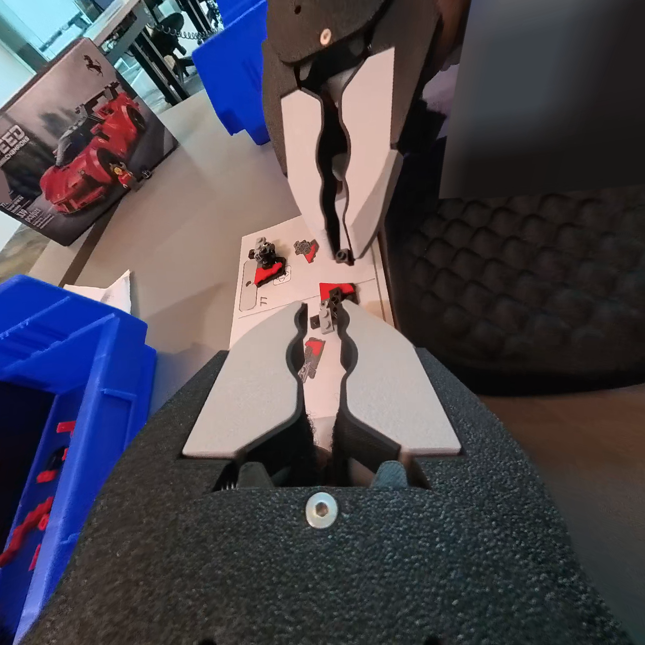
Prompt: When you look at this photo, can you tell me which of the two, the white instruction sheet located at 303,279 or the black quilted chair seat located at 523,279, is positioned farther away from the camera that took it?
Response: The white instruction sheet.

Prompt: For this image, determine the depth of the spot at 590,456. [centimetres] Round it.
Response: Roughly 11cm.

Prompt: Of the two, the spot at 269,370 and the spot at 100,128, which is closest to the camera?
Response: The spot at 269,370.

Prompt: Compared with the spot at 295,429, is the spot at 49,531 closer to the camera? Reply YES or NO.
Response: NO.

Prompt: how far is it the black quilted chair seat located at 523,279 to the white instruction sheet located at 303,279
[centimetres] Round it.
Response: Roughly 14cm.

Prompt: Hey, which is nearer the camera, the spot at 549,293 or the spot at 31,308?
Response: The spot at 549,293.

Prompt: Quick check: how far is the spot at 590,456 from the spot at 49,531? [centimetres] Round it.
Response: Roughly 25cm.

